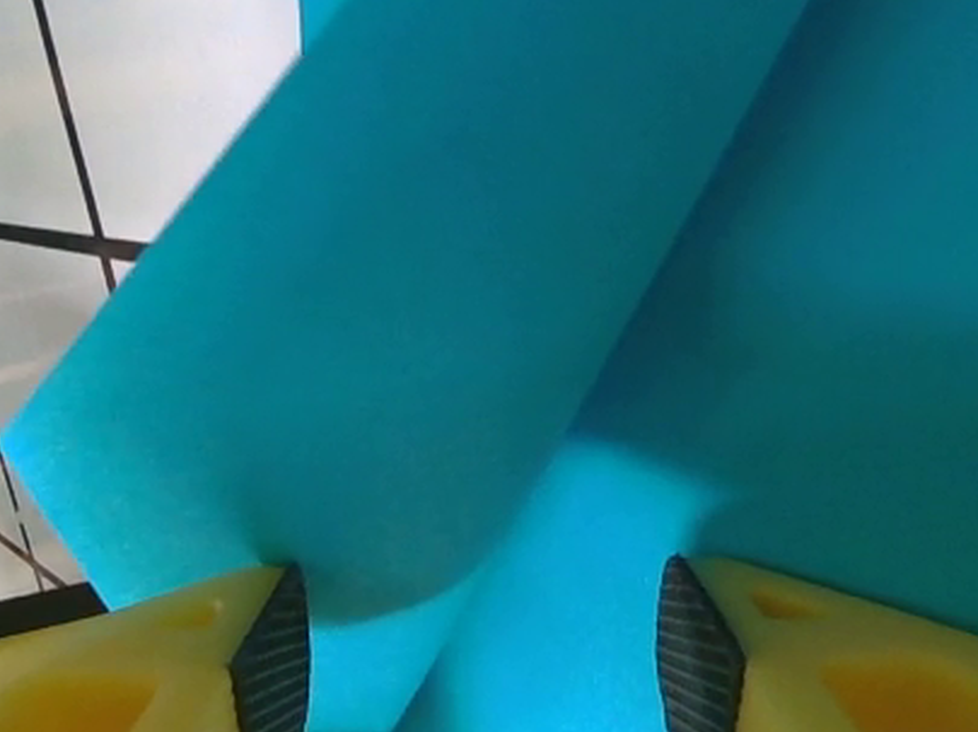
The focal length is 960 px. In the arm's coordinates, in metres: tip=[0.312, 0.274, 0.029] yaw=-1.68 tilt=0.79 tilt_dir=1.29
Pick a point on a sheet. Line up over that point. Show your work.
Sheet: at (708, 150)
Where the gripper would land: (574, 546)
Error right in the picture ≈ 0.014 m
Error up in the picture ≈ 0.046 m
Picture right, in the arm's axes = (cos(yaw), sin(yaw)) = (cos(-1.68), sin(-1.68)) = (-0.109, -0.994)
Picture up, in the arm's axes = (-sin(yaw), cos(yaw)) = (0.994, -0.109)
Move = error right × picture right + error up × picture up = 0.014 × (-0.109, -0.994) + 0.046 × (0.994, -0.109) = (0.044, -0.019) m
New position = tip + move = (0.312, 0.274) + (0.044, -0.019) = (0.356, 0.255) m
Length of the move = √(0.044² + (-0.019)²) = 0.048 m
Lined up before moving (within 0.02 m)? 0.048 ≥ 0.02, so no
